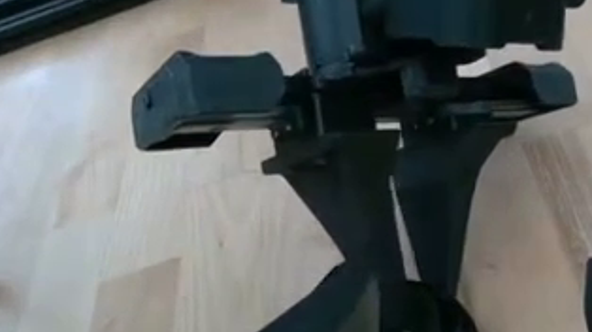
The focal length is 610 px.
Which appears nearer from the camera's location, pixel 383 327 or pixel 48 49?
pixel 383 327

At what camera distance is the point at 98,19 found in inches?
22.16

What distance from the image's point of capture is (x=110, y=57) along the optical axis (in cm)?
51.3

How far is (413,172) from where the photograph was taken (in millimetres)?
241

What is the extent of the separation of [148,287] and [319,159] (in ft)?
0.521

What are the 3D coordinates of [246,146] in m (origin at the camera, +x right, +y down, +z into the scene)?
(-0.028, -0.012, 0.377)

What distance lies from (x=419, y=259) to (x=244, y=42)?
0.857 ft

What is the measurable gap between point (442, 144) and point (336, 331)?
0.163 metres

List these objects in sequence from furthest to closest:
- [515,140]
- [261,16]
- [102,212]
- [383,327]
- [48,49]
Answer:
[48,49] > [261,16] > [102,212] > [515,140] > [383,327]

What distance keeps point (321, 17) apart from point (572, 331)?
0.153 meters

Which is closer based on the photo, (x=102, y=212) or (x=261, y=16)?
(x=102, y=212)

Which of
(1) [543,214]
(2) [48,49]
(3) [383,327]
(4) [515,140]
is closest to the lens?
(3) [383,327]

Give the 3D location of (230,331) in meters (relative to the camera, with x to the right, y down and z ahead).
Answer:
(-0.029, 0.077, 0.294)

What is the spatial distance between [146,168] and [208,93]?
0.239 meters

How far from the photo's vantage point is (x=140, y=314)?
0.325 meters

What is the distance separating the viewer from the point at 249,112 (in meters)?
0.181

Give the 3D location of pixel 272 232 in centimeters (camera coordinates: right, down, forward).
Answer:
(-1.1, 3.5, 32.3)

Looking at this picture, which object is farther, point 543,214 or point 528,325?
point 543,214

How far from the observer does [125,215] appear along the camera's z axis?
0.380m

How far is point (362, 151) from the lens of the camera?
8.18 inches

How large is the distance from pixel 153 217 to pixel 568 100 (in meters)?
0.237

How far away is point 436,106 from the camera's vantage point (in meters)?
0.226

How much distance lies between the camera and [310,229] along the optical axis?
1.030 feet
